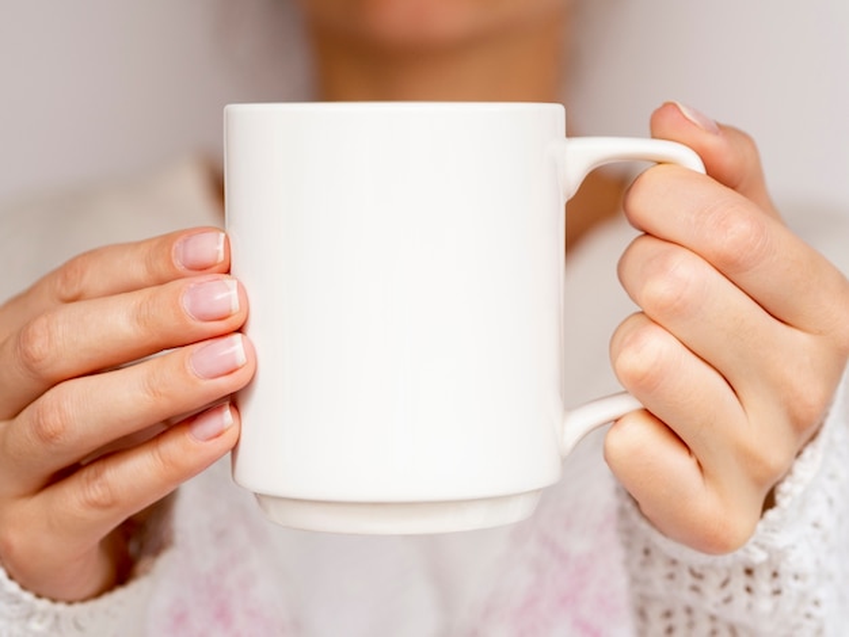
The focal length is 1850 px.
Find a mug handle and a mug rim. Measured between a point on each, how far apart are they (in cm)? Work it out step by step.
Mug handle: pixel (571, 178), depth: about 45.8 cm
Mug rim: pixel (392, 106), depth: about 42.1 cm
Offset in the image plane: about 4.6 cm
Depth offset = 45.8 - 42.1 = 3.7 cm
Straight-line distance = sqrt(offset in the image plane^2 + depth offset^2) = sqrt(4.6^2 + 3.7^2) = 5.9 cm
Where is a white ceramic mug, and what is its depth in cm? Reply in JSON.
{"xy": [408, 306], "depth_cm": 42.9}
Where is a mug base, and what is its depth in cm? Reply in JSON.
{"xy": [398, 515], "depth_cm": 44.6}
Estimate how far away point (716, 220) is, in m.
0.458
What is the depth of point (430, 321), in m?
0.431
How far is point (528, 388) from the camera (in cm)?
44.7
